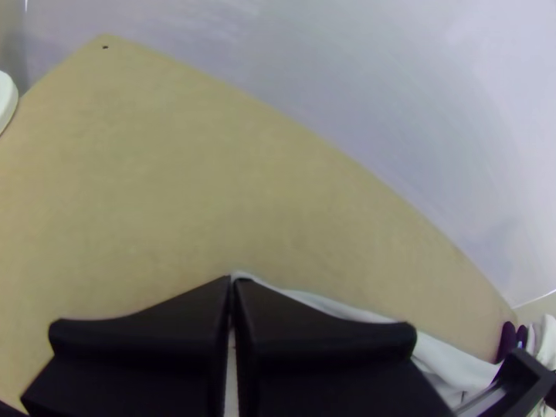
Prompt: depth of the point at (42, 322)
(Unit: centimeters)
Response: ~9.9 cm

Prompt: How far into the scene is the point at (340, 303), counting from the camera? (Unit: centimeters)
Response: ~20.9 cm

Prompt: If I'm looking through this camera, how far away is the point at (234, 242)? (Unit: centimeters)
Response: ~18.7 cm

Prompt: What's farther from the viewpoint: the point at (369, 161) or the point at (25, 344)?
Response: the point at (369, 161)

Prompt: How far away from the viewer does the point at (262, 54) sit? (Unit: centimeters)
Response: ~33.7 cm

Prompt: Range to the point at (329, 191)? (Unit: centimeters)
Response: ~25.8 cm

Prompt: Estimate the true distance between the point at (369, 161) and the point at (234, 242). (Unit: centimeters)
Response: ~33.9 cm

